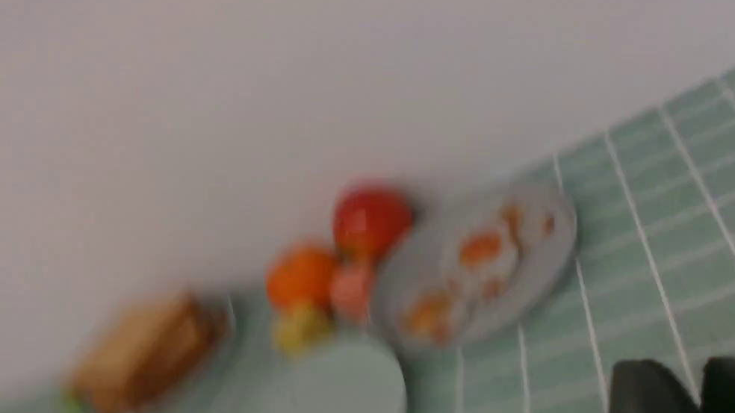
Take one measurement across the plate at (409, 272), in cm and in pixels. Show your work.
Real span ≈ 17.7 cm
Edge pixels: (370, 317), (576, 223)
Apparent span = √((576 - 370)² + (317 - 223)²) = 226 px
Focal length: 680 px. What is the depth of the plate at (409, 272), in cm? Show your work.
Depth = focal length · real span / apparent span = 680 · 17.7 / 226 = 53.3 cm
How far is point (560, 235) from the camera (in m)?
0.505
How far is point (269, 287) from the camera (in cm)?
62.3
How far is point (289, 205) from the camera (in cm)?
67.2
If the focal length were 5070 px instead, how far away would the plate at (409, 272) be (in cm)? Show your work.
Depth = focal length · real span / apparent span = 5070 · 17.7 / 226 = 397.1 cm
